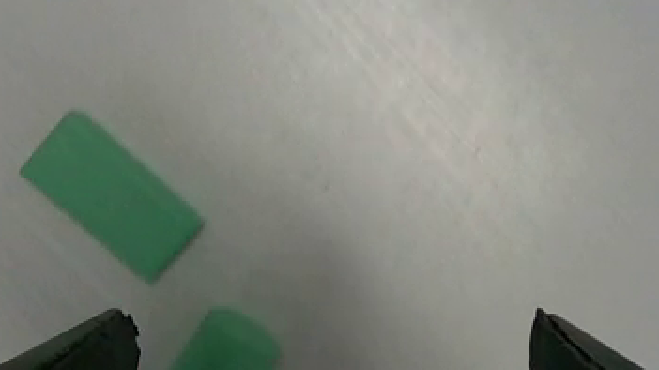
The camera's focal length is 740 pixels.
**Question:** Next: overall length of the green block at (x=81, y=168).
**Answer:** About 6.1 cm.

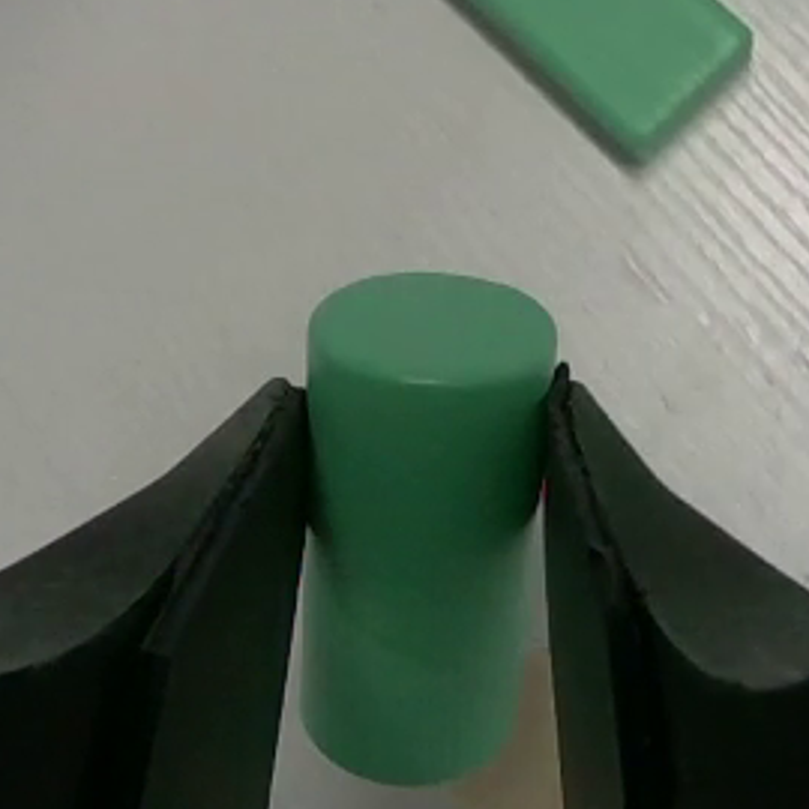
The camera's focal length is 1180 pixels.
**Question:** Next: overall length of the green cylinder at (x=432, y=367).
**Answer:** About 6.4 cm.

